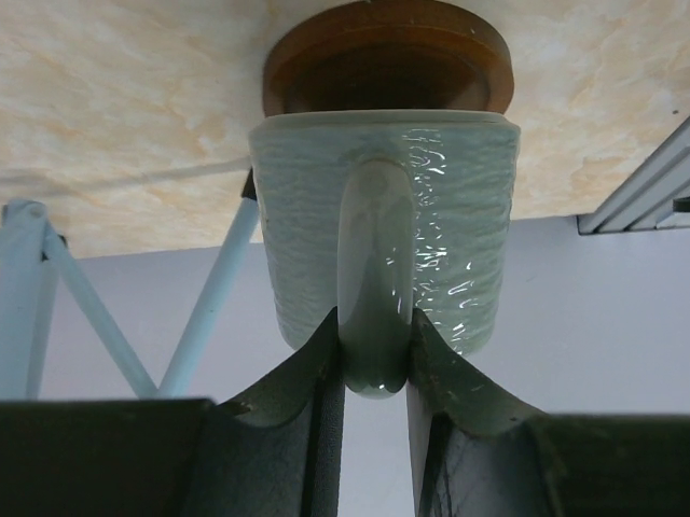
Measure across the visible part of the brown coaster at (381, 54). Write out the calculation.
True size ≈ 9.3 cm
Edges: (268, 58), (509, 55)
Size in the image = sqrt((509 - 268)^2 + (58 - 55)^2) = 241 px
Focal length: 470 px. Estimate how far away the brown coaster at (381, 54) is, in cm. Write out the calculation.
Depth = focal length * true size / size in the image = 470 * 9.3 / 241 = 18.1 cm
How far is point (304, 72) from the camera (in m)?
0.177
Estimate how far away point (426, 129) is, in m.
0.135
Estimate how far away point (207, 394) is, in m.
0.465
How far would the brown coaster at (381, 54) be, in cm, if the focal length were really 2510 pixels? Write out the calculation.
Depth = focal length * true size / size in the image = 2510 * 9.3 / 241 = 96.9 cm
